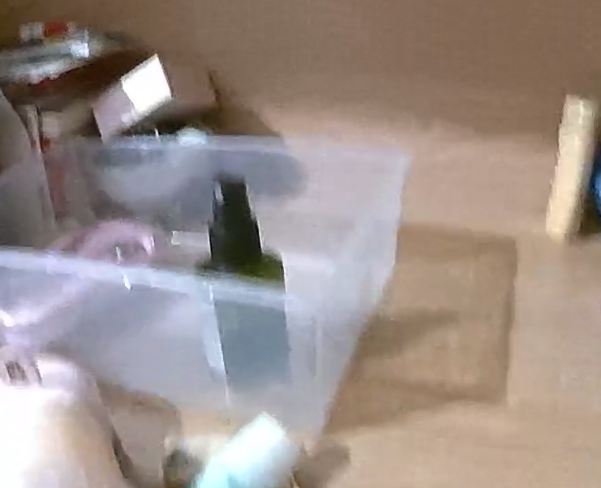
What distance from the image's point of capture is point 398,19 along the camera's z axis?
1.305 ft

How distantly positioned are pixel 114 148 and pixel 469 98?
258 mm

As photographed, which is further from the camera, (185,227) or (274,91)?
(274,91)

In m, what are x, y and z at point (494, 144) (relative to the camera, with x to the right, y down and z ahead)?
(0.145, -0.080, 0.416)

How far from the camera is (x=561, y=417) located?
0.227 metres

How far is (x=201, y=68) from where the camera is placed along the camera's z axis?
0.459 m

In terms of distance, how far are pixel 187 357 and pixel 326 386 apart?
0.197ft

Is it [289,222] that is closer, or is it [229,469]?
[229,469]

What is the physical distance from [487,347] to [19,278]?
235mm

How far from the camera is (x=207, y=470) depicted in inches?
7.63

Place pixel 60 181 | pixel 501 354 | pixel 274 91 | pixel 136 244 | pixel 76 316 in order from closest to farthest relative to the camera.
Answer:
pixel 76 316, pixel 501 354, pixel 136 244, pixel 60 181, pixel 274 91

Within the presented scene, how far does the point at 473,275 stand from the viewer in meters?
0.340

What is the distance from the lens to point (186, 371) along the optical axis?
238mm

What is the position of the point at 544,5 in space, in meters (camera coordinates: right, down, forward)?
(0.164, -0.180, 0.357)

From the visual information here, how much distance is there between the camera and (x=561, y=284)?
1.071 ft

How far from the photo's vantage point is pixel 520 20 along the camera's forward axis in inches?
14.51

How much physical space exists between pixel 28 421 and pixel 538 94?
38.2 cm

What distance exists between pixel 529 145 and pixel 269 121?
0.679 feet

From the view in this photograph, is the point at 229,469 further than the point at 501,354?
No

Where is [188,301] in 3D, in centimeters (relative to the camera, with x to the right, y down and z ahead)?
(-4.3, 2.1, 21.3)

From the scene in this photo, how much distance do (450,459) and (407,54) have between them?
30.3 centimetres

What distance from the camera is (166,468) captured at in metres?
0.209

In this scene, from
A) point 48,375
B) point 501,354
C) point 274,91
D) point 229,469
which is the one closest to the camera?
point 229,469
